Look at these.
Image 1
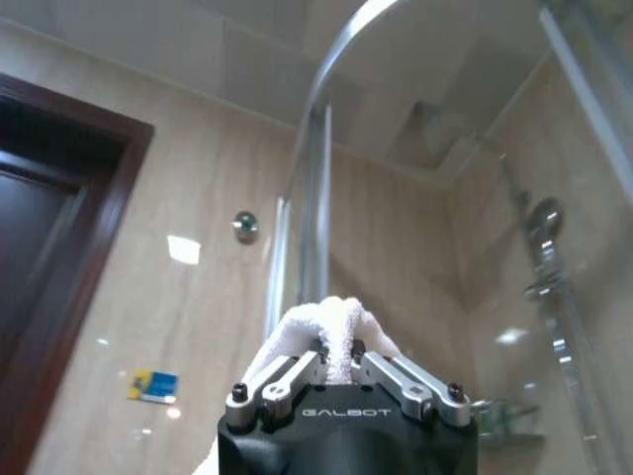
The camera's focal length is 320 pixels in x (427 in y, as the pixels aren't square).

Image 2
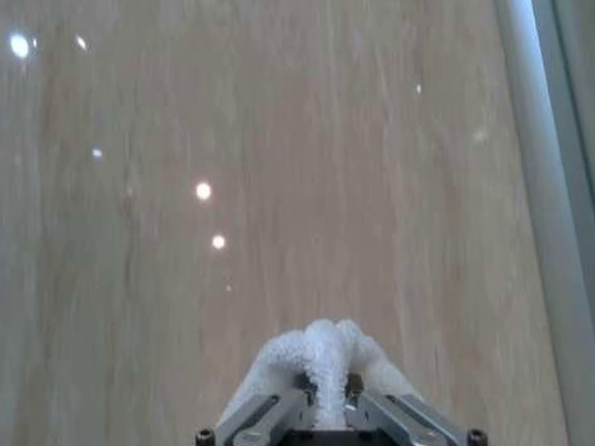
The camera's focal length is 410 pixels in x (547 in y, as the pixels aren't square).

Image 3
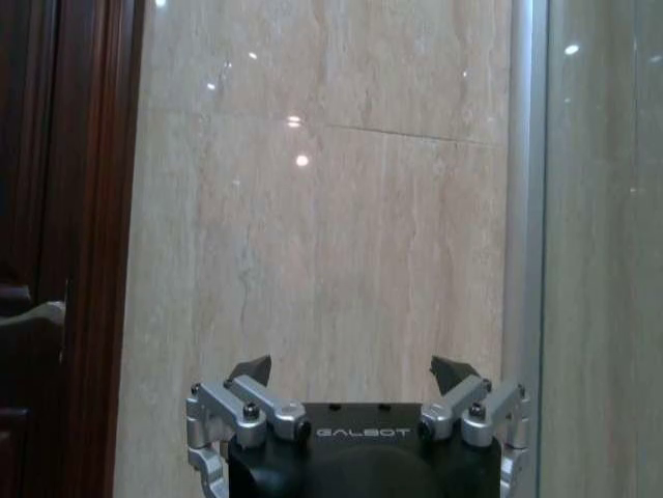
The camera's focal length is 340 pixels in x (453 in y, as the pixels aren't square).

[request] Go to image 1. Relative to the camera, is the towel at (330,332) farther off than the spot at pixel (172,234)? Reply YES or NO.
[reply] NO.
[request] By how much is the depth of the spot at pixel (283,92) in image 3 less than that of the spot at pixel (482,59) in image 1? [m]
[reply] 0.80m.
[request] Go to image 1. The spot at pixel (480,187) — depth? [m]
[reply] About 1.43m.
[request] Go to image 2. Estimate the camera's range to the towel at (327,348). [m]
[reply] About 0.21m.
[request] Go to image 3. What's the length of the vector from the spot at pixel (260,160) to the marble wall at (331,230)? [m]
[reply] About 0.12m.
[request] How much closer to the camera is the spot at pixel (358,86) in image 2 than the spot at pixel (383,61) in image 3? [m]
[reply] 0.07m.
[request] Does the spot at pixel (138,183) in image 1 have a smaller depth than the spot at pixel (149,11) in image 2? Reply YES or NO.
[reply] NO.
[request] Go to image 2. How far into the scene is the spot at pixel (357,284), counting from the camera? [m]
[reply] About 0.36m.
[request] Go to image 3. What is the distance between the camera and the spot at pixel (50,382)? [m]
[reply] About 0.52m.
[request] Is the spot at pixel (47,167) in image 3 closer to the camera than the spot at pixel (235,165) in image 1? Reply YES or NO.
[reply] YES.
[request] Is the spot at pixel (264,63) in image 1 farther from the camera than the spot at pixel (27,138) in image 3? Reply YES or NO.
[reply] YES.
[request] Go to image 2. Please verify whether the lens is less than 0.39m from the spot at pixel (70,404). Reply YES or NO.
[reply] YES.
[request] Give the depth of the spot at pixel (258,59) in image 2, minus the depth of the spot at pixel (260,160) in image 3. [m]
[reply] -0.06m.
